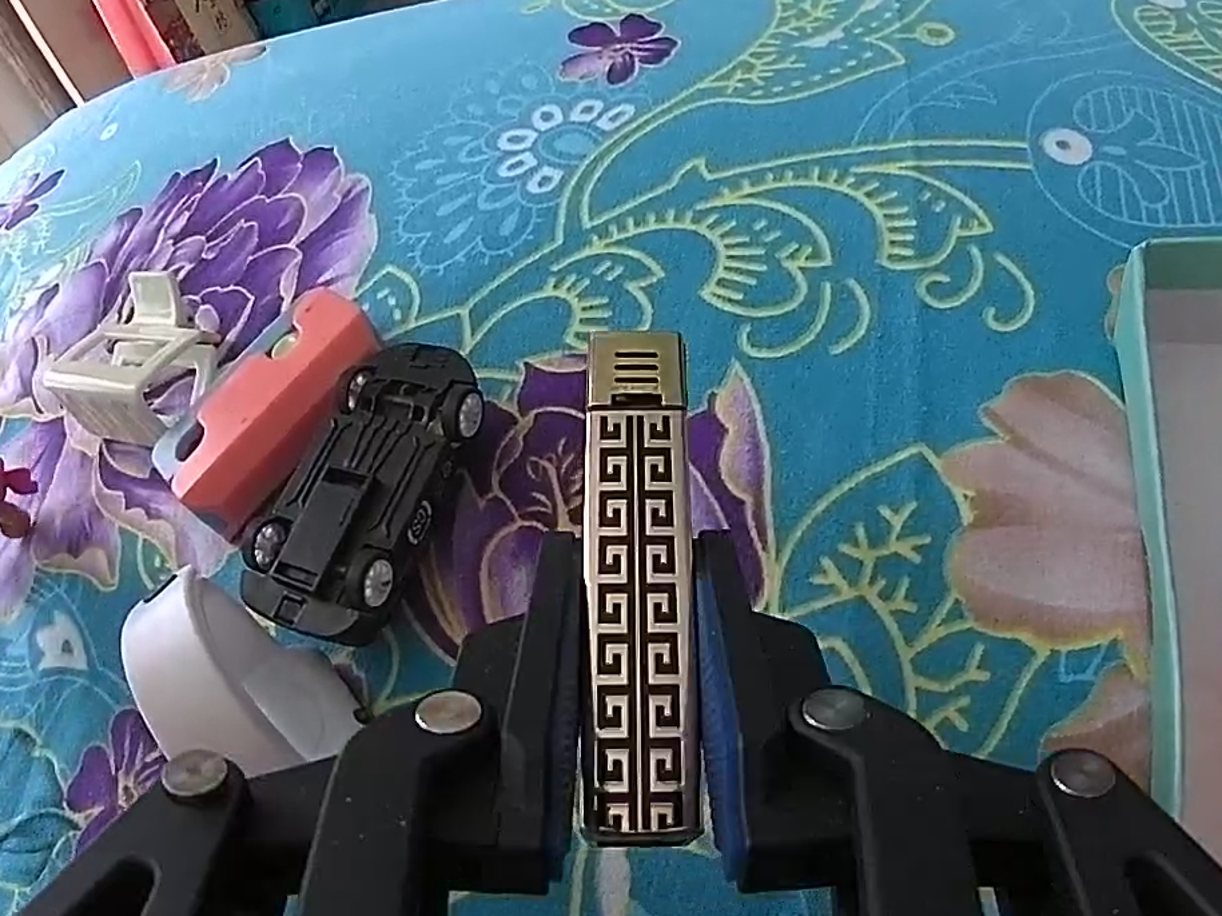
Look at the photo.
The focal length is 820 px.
Question: In the wrist camera image, does the black toy car need to be moved right or left to be at the gold patterned lighter?
Answer: Right.

Question: Is the gold patterned lighter too wide for fingers limited to a 3 cm opening?
Answer: No.

Question: Which vertical direction in the image is the black toy car from the gold patterned lighter? Answer up or down.
Answer: Up.

